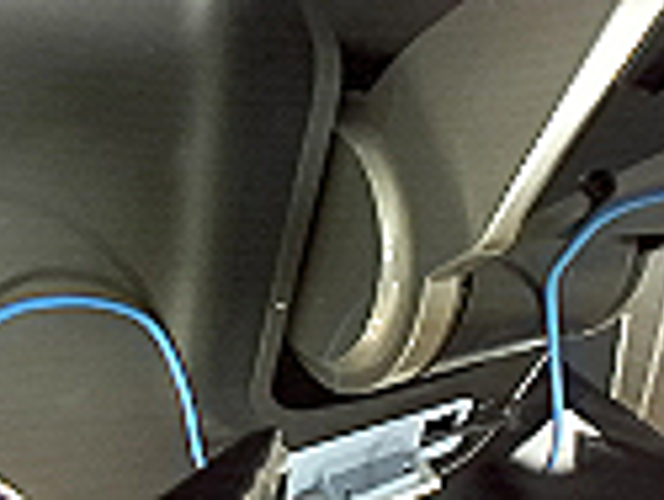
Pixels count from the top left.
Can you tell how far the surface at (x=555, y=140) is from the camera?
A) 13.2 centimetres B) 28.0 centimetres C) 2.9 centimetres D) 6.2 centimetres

A

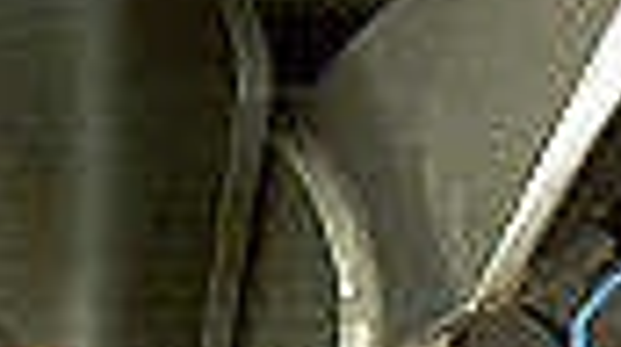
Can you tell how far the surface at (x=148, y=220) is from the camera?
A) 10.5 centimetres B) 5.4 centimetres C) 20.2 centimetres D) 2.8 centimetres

C

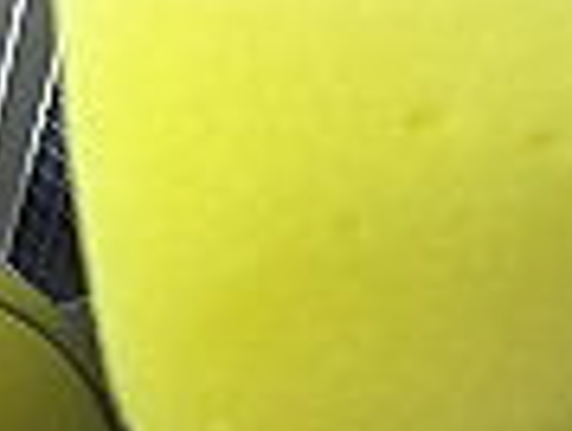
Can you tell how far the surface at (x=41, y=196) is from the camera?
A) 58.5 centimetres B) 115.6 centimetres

B

